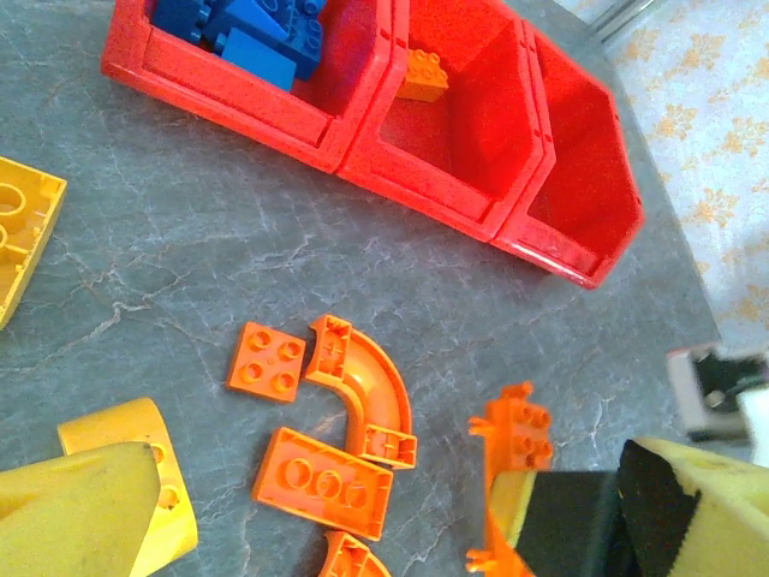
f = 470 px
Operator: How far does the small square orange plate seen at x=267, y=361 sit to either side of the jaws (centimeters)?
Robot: 6 centimeters left
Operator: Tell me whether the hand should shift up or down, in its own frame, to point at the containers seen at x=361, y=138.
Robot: Up
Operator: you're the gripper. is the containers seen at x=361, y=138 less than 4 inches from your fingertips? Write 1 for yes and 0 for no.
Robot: 0
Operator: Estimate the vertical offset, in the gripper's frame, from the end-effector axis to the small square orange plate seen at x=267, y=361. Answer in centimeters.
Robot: 6 centimeters down
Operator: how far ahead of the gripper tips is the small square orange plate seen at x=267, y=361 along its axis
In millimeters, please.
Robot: Roughly 116 millimeters
